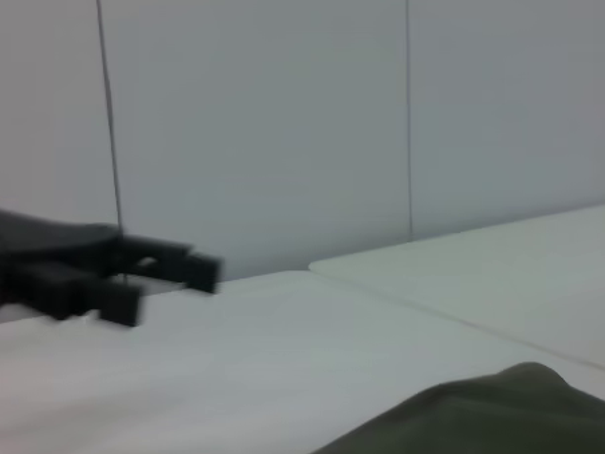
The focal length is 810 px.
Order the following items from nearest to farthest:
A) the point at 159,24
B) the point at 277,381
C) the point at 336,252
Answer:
the point at 277,381, the point at 159,24, the point at 336,252

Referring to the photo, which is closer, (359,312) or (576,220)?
(359,312)

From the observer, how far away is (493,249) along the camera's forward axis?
3.216 ft

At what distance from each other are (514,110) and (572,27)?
0.481ft

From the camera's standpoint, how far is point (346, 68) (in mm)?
963

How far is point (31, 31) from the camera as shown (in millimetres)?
797

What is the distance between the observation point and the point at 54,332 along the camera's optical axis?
74.4cm

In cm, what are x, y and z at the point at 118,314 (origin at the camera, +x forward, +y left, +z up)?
(43.1, 9.7, -4.6)

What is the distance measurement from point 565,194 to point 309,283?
1.618 ft

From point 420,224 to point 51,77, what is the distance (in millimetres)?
496

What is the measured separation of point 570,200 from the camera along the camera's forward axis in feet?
3.873

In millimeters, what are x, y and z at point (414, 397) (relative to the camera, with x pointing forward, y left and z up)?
(537, -74, -112)

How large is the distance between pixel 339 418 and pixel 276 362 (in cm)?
12.0

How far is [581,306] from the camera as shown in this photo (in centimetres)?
74.0

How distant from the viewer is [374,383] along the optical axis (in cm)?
58.1

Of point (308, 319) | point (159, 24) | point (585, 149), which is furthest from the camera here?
point (585, 149)

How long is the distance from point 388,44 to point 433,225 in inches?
9.69

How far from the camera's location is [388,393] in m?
0.563

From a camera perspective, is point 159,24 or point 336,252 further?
point 336,252

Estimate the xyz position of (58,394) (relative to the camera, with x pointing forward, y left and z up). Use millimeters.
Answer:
(597, 177, -121)

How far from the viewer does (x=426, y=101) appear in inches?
40.41

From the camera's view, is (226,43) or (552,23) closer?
(226,43)

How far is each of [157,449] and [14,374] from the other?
0.648 feet
